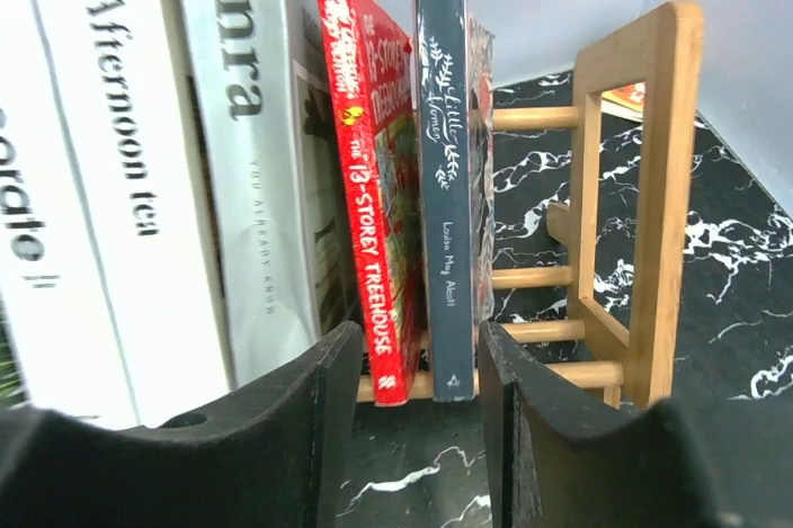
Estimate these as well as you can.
Left or right: which way must the jaws travel to line up with the white book located at [18, 163]?
left
So is the grey book located at [456, 113] left of the fingers, or right of them?
right
How far are you from the red book located at [363, 38]? Measure from the fingertips. Roughly is fine.
13 cm
